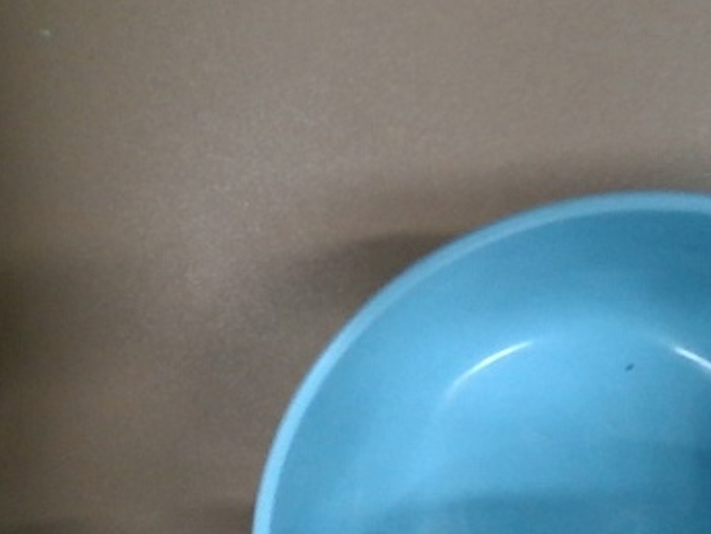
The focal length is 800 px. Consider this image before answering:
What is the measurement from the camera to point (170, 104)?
0.192 m

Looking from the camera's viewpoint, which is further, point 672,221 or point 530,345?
point 530,345

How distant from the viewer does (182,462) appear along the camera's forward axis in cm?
19.6

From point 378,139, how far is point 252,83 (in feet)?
0.105

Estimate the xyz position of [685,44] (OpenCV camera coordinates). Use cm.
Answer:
(7.4, -4.9, 18.3)

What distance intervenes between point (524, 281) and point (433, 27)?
2.53 inches

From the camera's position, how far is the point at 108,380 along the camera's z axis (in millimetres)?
197

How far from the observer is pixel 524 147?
0.186 metres

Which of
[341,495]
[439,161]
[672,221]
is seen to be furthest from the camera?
[439,161]

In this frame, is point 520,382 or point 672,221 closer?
point 672,221

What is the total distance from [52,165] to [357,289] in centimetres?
7.9

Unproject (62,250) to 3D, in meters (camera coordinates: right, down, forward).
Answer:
(-0.071, -0.004, 0.196)

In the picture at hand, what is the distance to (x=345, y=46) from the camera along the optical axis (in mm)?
189

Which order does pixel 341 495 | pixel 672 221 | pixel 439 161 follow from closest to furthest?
pixel 672 221 → pixel 341 495 → pixel 439 161

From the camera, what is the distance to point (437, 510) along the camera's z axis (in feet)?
0.603

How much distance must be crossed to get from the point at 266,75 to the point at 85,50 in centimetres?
4.3

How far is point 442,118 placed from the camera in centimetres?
18.8

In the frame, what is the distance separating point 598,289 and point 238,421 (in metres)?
0.091

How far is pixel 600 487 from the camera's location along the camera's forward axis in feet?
0.599

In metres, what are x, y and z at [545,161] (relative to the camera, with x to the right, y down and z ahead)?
(0.043, -0.024, 0.186)

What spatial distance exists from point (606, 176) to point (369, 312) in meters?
0.075

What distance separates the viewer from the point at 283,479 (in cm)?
14.4
